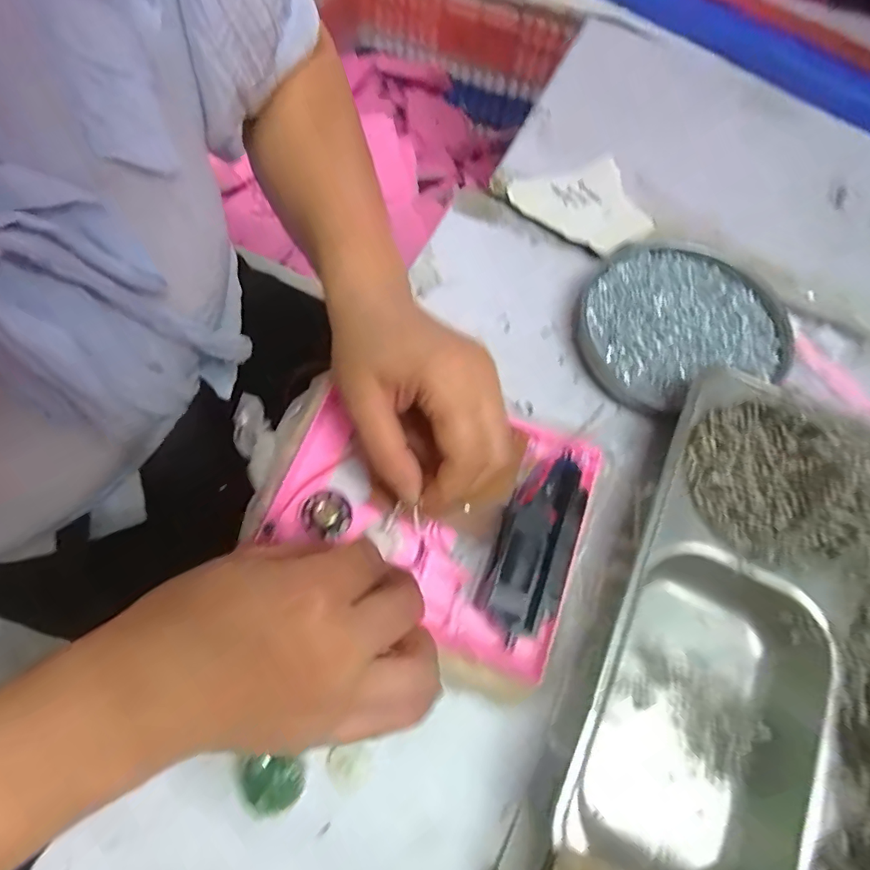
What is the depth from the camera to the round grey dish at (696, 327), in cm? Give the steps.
Edges: (573, 328), (792, 328)
Actual size parallel to the image plane ≈ 15.5 cm
Apparent size = 792 - 573 = 219 px
Focal length ≈ 500 px
Distance from the camera = focal length * actual size / apparent size = 500 * 15.5 / 219 = 35.4 cm
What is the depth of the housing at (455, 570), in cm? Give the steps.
Edges: (258, 483), (567, 586)
Actual size parallel to the image plane ≈ 18.2 cm
Apparent size = sqrt((567 - 258)^2 + (586 - 483)^2) = 326 px
Distance from the camera = focal length * actual size / apparent size = 500 * 18.2 / 326 = 27.9 cm
